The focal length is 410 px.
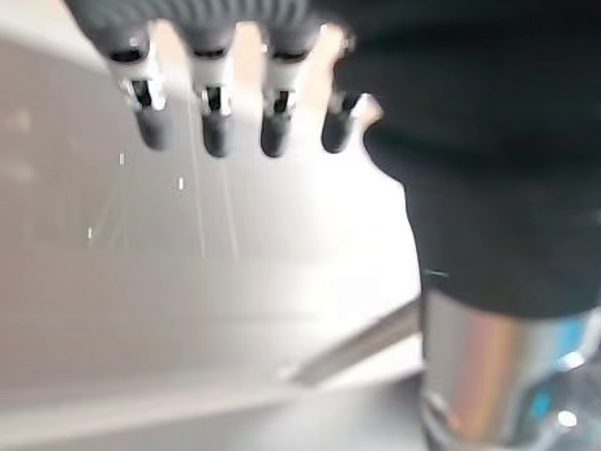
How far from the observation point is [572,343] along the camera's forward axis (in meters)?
0.08

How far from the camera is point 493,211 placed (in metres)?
0.07

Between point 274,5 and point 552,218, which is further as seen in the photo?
point 274,5

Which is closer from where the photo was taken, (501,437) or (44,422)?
(501,437)

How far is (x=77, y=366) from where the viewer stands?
0.731ft

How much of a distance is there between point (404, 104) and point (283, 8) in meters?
0.04

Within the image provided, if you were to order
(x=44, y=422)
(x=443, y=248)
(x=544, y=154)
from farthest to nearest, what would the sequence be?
(x=44, y=422) > (x=443, y=248) > (x=544, y=154)

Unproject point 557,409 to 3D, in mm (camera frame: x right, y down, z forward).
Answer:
(53, 38, 85)

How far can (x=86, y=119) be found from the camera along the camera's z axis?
24.8 cm

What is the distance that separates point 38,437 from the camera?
0.20 m

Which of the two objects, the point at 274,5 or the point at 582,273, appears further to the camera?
the point at 274,5

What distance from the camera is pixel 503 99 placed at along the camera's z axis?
66 mm

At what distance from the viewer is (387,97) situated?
0.08 meters

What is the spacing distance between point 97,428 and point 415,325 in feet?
0.66

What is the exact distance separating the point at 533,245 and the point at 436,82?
31 mm

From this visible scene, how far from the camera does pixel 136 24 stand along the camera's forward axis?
10.0cm

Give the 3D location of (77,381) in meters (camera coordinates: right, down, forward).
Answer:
(-0.132, 0.092, 0.221)

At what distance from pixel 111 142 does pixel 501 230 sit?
0.25 metres

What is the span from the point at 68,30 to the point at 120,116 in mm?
52

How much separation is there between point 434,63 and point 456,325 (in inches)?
1.97

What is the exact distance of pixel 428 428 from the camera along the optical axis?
98 mm

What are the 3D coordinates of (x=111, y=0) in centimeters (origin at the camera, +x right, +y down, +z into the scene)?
(-4.4, -5.2, 9.7)

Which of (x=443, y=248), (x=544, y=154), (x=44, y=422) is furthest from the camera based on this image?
(x=44, y=422)
